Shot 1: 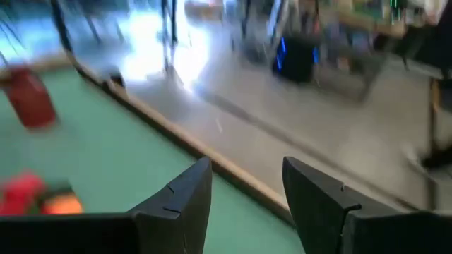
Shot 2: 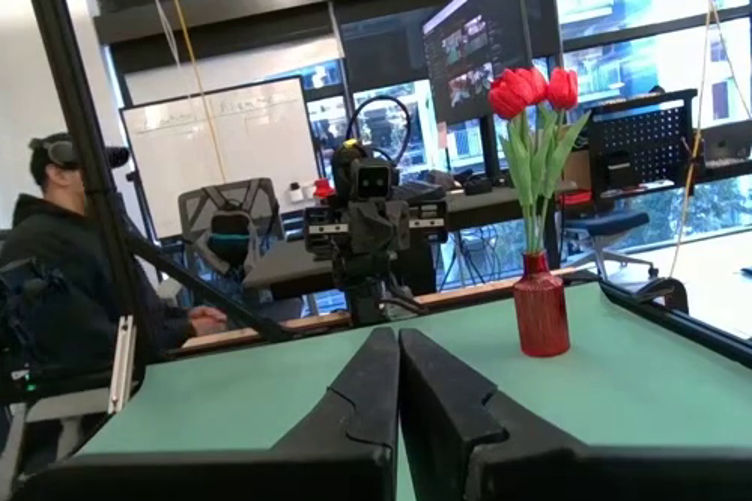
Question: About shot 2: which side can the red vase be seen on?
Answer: Right.

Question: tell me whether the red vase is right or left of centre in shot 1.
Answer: Left.

